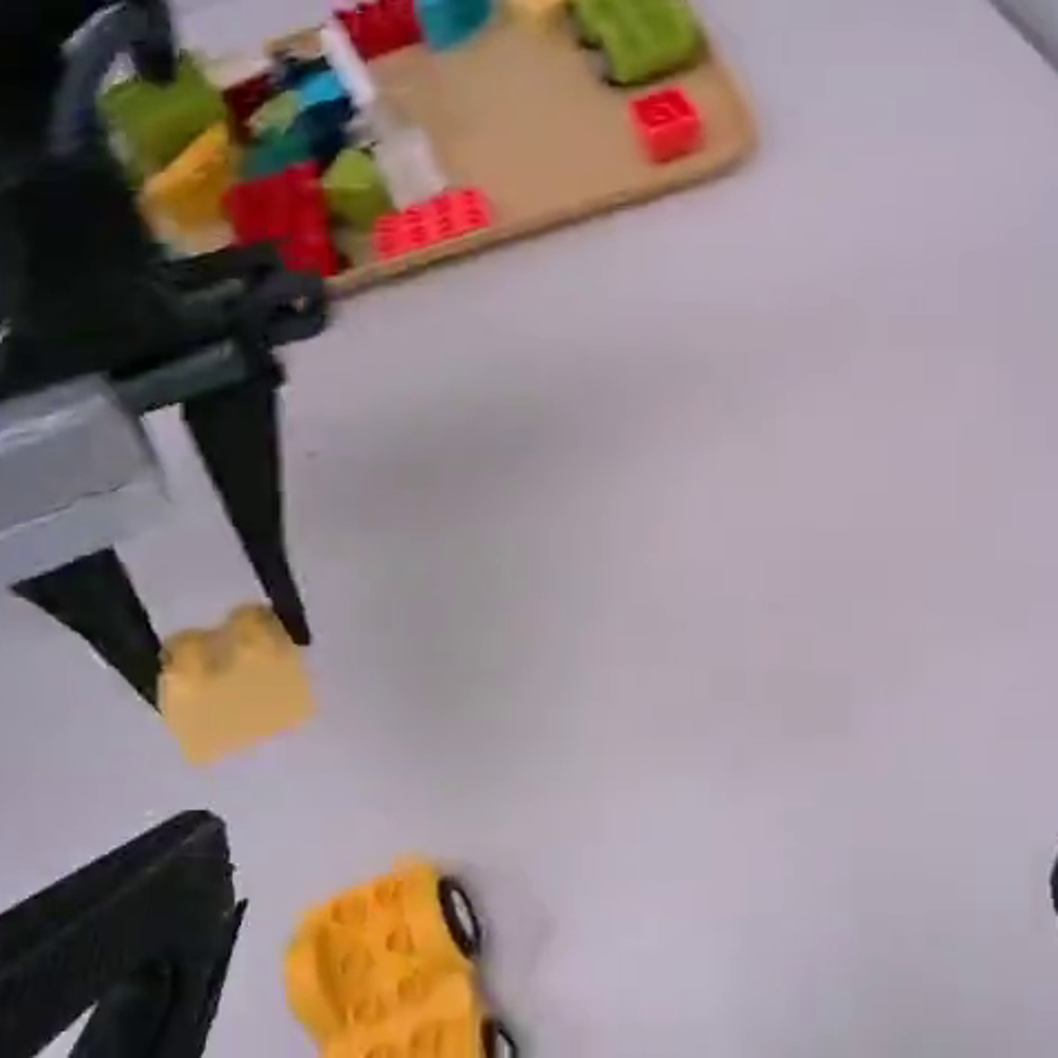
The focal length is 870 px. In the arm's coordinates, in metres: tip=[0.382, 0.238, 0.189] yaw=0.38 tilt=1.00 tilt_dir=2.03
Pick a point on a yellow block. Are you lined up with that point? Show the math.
Yellow block: pixel (237, 685)
Where the gripper would land if lowered vertically: (747, 992)
Gap right in the image ≈ -0.111 m
Gap up in the image ≈ 0.059 m
Image right, in the arm's axes = (cos(yaw), sin(yaw)) = (cos(0.38), sin(0.38)) = (0.929, 0.371)
Image up, in the arm's axes = (-sin(yaw), cos(yaw)) = (-0.371, 0.929)
Move = gap right × image right + gap up × image up = -0.111 × (0.929, 0.371) + 0.059 × (-0.371, 0.929) = (-0.125, 0.014) m
Goal = tip + move = (0.382, 0.238) + (-0.125, 0.014) = (0.257, 0.252) m
Distance to move = √((-0.125)² + 0.014²) = 0.126 m
Lined up (within 0.02 m)? 0.126 ≥ 0.02, so no
